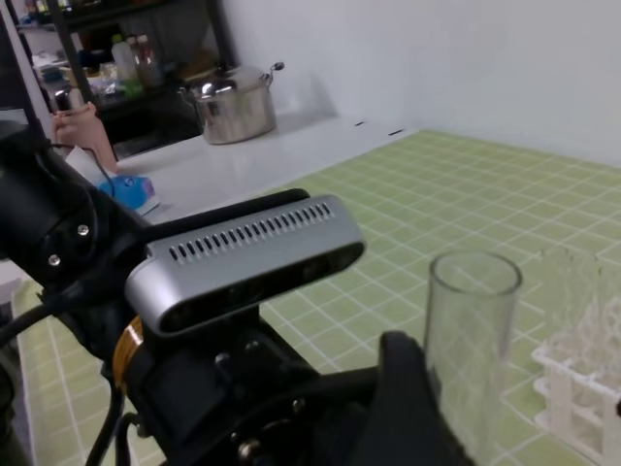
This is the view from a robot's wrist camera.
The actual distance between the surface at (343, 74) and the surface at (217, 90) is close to 0.300 metres.
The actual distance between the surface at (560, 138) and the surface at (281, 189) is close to 0.456 metres.
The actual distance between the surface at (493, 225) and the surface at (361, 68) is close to 0.672 metres.
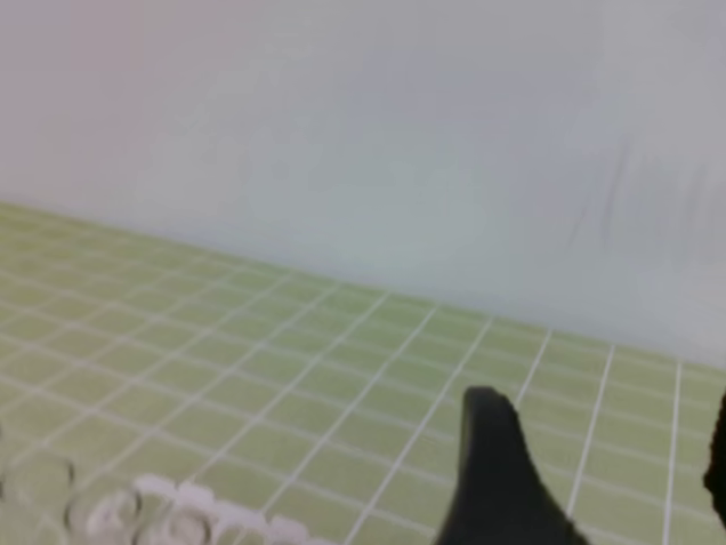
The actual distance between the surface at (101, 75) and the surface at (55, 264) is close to 0.189 metres.
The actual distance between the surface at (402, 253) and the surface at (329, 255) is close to 0.072 metres.
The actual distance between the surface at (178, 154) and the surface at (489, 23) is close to 0.317 metres.
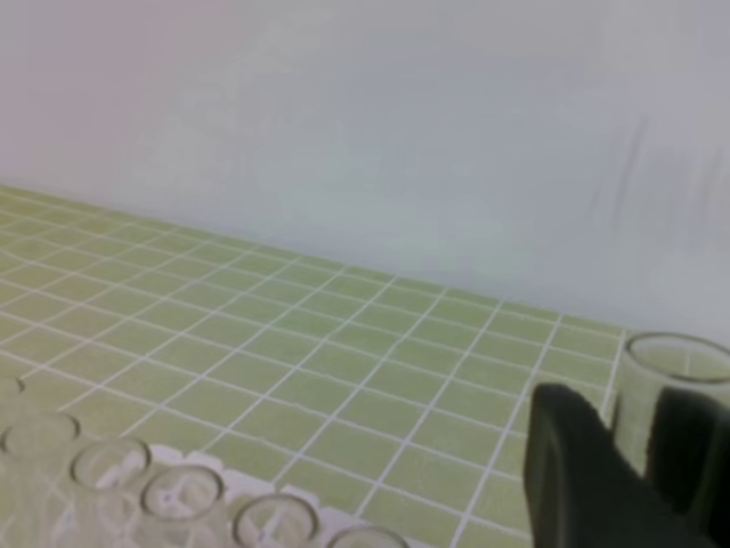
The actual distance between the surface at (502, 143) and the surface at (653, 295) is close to 0.161 metres.
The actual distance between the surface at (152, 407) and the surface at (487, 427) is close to 0.197 metres.
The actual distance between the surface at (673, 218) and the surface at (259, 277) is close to 0.325 metres.
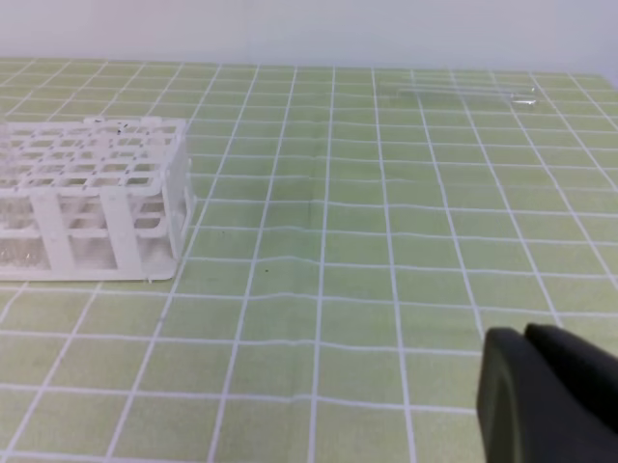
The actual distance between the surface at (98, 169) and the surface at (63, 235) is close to 0.045 metres.
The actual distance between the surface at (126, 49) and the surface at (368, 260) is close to 0.513 metres.
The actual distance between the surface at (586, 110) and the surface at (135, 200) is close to 0.483 metres.
